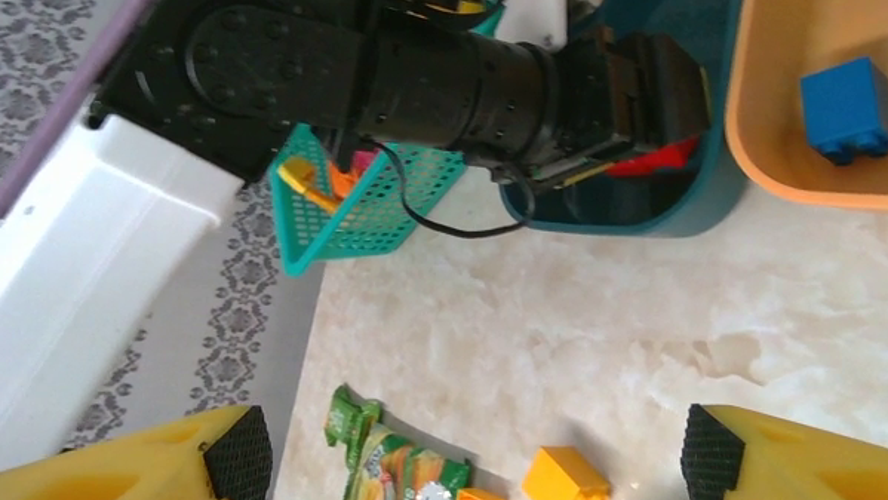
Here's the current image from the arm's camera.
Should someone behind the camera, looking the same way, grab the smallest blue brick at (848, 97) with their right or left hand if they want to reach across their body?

left

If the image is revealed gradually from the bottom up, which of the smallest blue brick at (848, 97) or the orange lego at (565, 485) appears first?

the orange lego

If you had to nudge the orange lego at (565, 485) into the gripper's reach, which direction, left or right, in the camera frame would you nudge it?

left

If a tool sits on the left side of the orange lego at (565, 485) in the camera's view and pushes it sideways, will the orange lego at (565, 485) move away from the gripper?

yes

